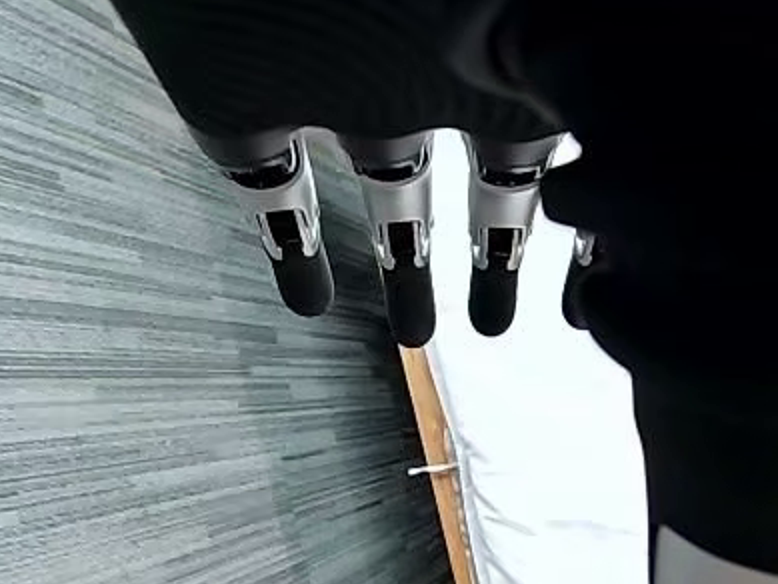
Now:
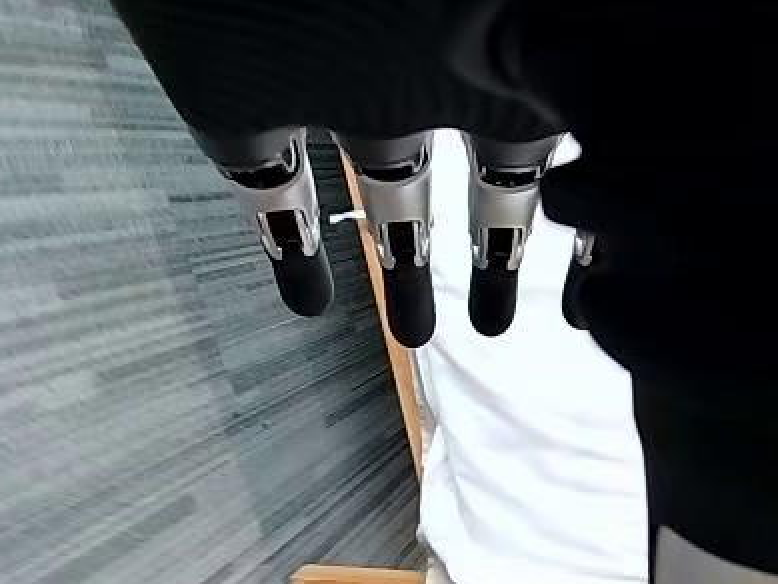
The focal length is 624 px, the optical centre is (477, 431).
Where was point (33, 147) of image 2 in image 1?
[203, 428]
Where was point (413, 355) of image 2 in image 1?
[472, 568]
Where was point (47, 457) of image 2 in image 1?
out of view
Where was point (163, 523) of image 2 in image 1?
out of view
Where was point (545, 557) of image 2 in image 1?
out of view
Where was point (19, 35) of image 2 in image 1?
[201, 356]
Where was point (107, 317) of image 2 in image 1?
[236, 549]
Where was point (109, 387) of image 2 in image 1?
out of view
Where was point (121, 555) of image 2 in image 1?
out of view
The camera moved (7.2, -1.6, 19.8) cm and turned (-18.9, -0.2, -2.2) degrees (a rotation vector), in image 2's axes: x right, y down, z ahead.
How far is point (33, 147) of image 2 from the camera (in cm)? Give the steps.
In image 1: (203, 428)
Lens distortion: small
With the camera's turn undone = (203, 428) rotated by (18.9, 0.2, 2.2) degrees = (193, 203)
Disparity in x = 193 - 33 = 160 px
Pixels from centre = 193 - 477 = -284 px
Depth = (focal length * move right - pixels from centre * move ahead) / disparity = (624 * 7.2 - (-284) * 19.8) / 160 = (4492.8 - (-5623.2)) / 160 = 10116 / 160 = 63.2 cm
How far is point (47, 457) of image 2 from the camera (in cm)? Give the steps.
In image 1: out of view, so can't triangulate
Depth ~ 64.2 cm
